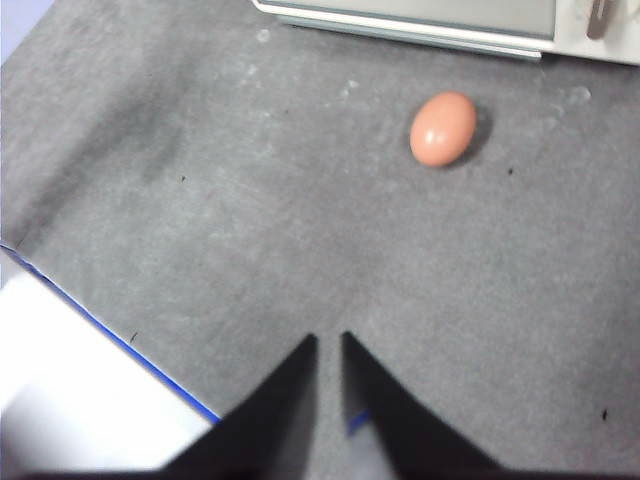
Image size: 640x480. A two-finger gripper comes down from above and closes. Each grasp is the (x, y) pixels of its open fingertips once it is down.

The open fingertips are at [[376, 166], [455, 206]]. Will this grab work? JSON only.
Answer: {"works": false, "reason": "misses"}

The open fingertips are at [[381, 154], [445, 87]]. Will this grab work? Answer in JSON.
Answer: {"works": false, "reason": "slips"}

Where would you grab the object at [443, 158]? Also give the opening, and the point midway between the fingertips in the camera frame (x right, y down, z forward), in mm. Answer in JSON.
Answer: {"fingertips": [[406, 125], [490, 155]], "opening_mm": 74, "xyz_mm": [91, -76, 348]}

